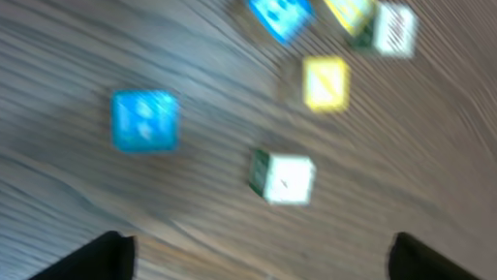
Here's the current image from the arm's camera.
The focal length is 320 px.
<question>Find the true width of the blue cube seen at <145, 118>.
(A) 9.8 cm
(B) 4.8 cm
(C) 3.4 cm
(D) 6.9 cm</question>
<answer>(C)</answer>
<question>From the camera, how far is the yellow cube seen at <326, 82>?
(A) 9.2 cm
(B) 20.2 cm
(C) 6.2 cm
(D) 13.6 cm</question>
<answer>(B)</answer>
<question>I'd like the distance from the camera to the whitish cube seen at <285, 177>.
(A) 20.6 cm
(B) 6.8 cm
(C) 9.9 cm
(D) 14.3 cm</question>
<answer>(A)</answer>
